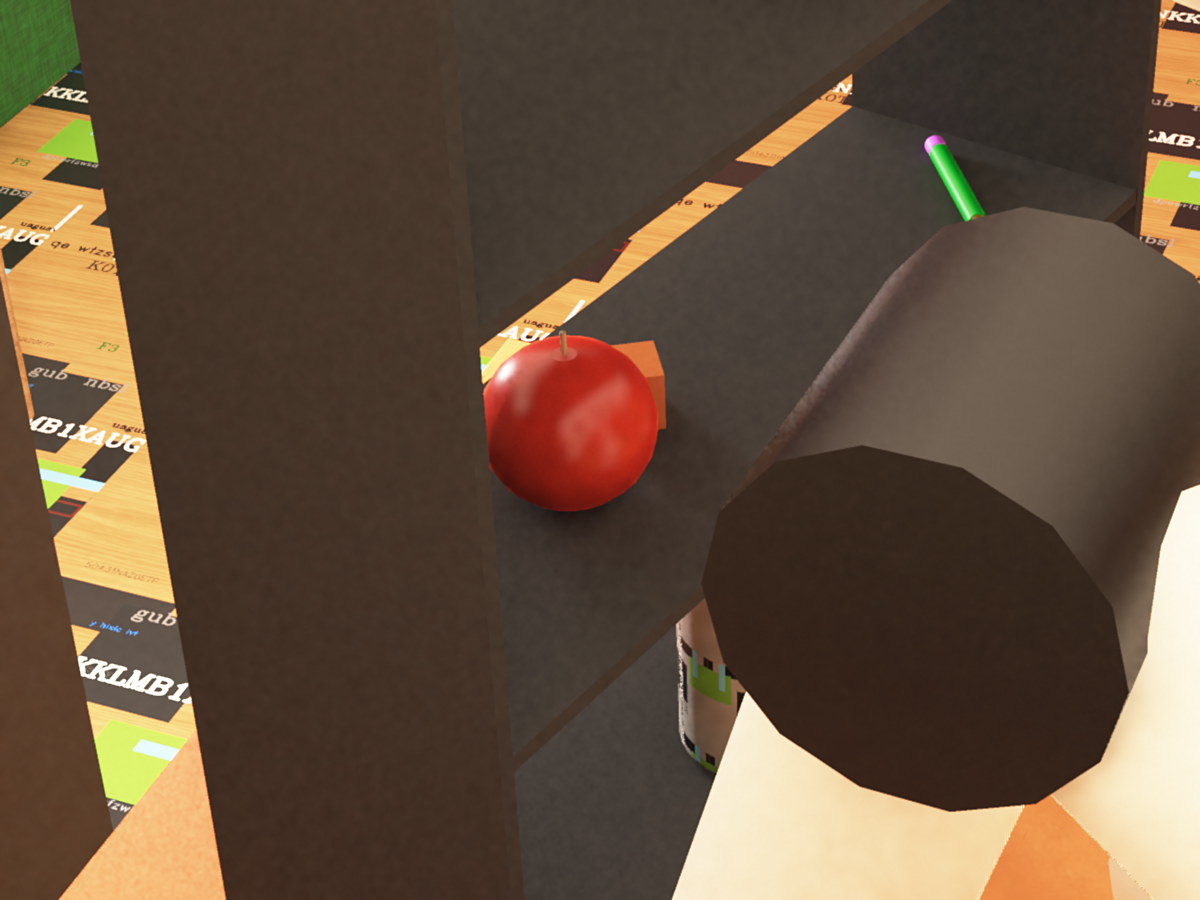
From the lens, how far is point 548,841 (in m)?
1.148

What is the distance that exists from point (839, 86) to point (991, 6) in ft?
8.068

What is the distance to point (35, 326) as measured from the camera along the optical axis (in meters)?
3.237

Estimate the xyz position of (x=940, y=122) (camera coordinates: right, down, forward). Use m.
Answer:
(0.167, -0.160, 1.281)

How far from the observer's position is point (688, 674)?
3.790 feet

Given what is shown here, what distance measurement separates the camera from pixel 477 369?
82.8cm

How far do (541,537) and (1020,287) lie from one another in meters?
0.475

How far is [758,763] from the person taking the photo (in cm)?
62.8

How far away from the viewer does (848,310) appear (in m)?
1.155

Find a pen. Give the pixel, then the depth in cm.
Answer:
(953,178), 122.9 cm

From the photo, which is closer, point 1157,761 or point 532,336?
point 1157,761

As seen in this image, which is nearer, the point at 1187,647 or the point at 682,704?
the point at 1187,647

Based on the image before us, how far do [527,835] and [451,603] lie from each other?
288 mm

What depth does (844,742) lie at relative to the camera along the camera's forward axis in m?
0.576

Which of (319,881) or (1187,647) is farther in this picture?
(319,881)

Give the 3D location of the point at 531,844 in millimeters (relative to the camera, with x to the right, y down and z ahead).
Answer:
(-30, 173, 1147)

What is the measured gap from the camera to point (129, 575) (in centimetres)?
281.8

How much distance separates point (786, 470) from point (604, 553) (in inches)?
18.97
